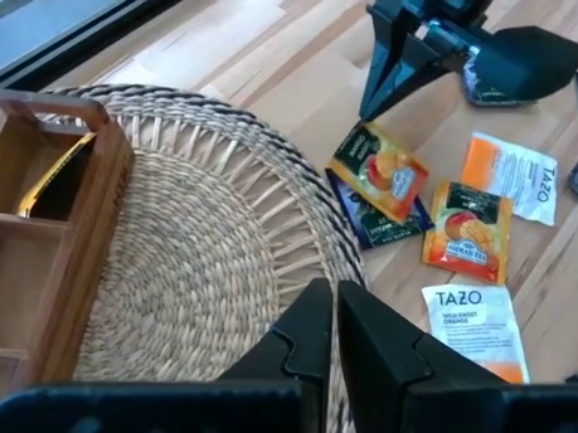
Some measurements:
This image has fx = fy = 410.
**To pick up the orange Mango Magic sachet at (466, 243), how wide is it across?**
My estimate is 0.060 m.

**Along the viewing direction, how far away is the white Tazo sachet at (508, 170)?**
Around 0.350 m.

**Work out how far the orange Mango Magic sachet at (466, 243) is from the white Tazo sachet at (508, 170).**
About 0.086 m.

